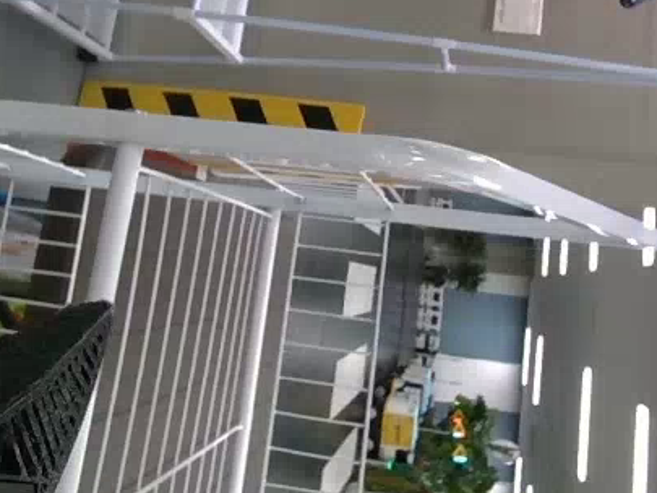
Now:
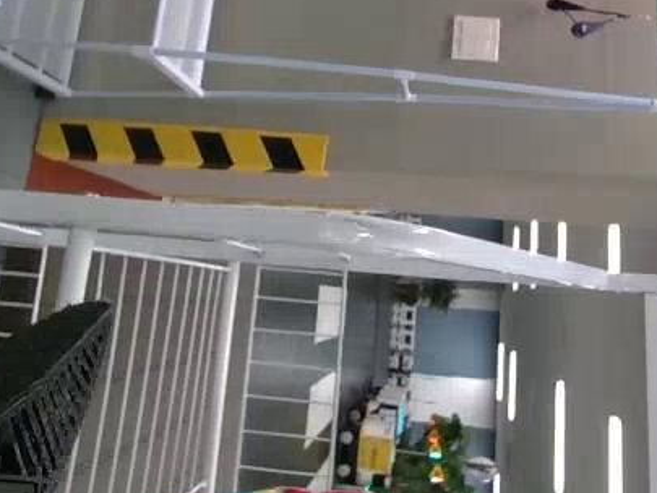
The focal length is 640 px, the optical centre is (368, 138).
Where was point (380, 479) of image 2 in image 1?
[403, 455]
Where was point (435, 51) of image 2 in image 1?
[475, 22]
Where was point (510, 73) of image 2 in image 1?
[552, 46]
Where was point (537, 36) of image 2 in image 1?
[582, 9]
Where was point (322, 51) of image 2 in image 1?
[361, 19]
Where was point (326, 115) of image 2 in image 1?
[364, 85]
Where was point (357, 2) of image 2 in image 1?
out of view
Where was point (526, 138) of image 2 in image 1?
[567, 113]
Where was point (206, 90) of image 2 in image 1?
[245, 55]
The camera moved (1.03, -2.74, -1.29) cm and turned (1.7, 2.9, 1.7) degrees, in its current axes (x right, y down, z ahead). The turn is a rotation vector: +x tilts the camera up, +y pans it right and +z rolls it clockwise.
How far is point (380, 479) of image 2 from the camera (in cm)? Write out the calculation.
Match in image 1: (403, 455)
Lens distortion: small
Without the rotation = (403, 455) rotated by (-1.7, -2.9, -1.7) degrees = (381, 478)
Parallax in x = 381 - 380 = 1 px, too small to triangulate
Depth ~ 764.8 cm
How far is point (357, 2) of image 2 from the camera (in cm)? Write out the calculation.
Match in image 1: out of view, so can't triangulate
Depth ~ 171.8 cm
